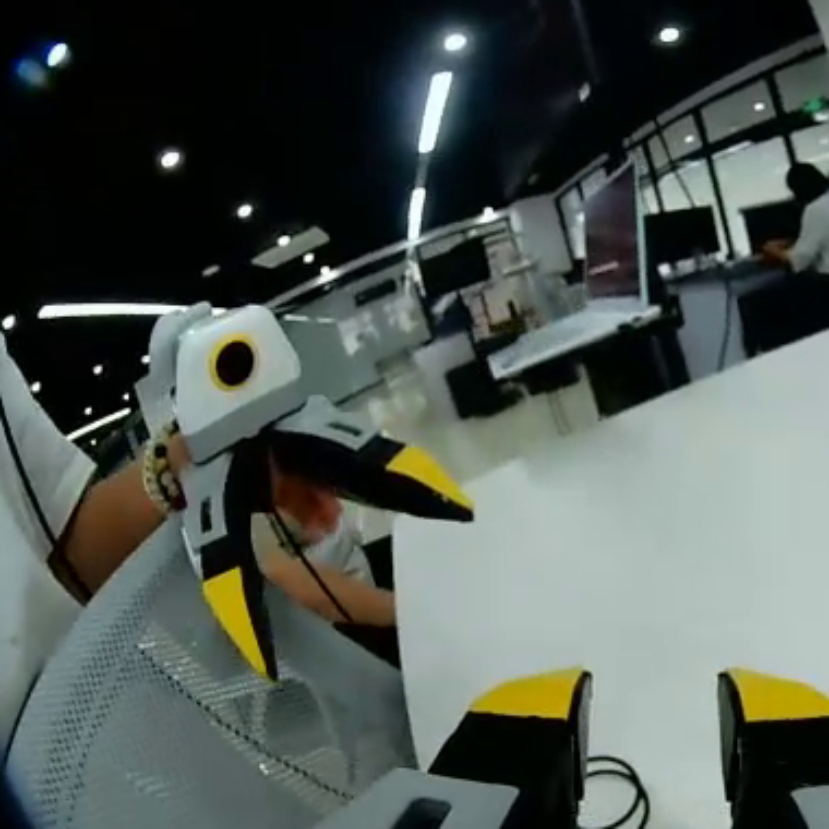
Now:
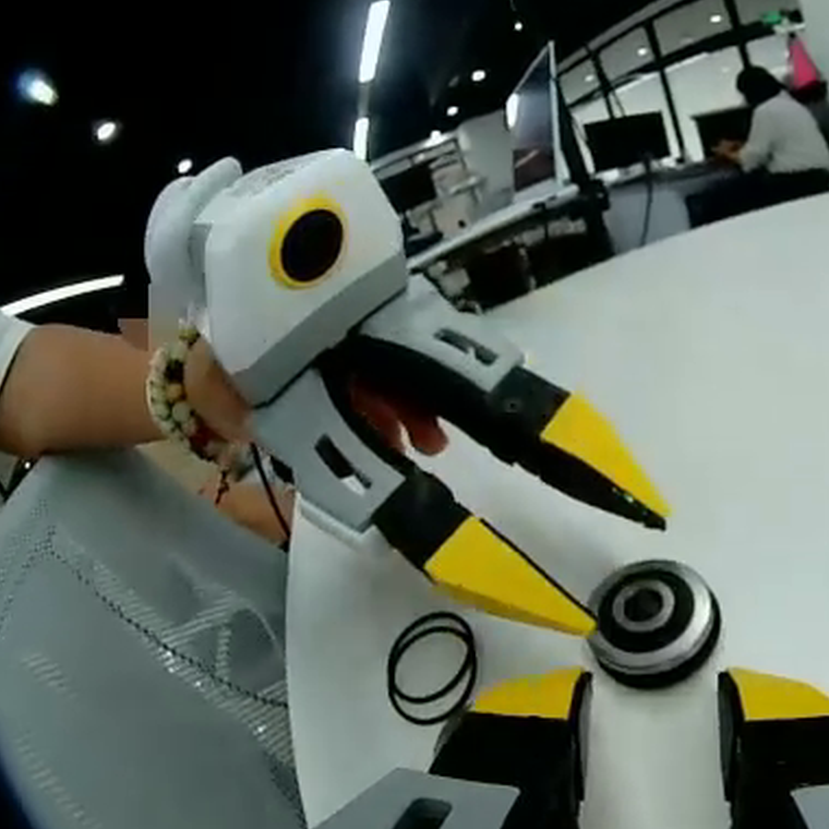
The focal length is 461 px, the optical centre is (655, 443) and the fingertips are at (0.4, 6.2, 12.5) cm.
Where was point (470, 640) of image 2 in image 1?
[636, 781]
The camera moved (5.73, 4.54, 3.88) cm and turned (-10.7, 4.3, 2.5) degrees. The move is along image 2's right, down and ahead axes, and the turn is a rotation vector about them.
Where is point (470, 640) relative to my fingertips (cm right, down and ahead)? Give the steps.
In image 1: (636, 781)
Lens distortion: too large to triangulate
Depth by eye ≈ 15.7 cm
Right of the camera ≈ -7.2 cm
Down from the camera ≈ 7.6 cm
Offset = (right, down, depth) - fingertips = (-7.2, 7.6, 15.7) - (0.4, 6.2, 12.5) = (-7.6, 1.4, 3.2) cm
Between the fingers? no
